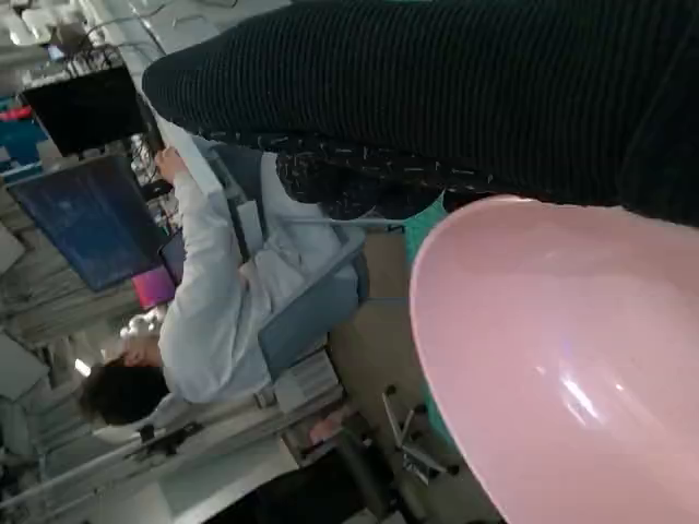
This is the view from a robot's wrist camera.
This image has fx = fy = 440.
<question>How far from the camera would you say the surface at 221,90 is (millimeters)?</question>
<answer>77 mm</answer>
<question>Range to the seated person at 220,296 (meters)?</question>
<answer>0.959 m</answer>
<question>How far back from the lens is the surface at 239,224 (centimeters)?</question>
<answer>100.0 cm</answer>
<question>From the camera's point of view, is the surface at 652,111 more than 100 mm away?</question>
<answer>no</answer>
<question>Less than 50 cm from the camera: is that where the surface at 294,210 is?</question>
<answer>no</answer>
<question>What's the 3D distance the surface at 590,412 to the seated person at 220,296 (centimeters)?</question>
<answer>84.7 cm</answer>
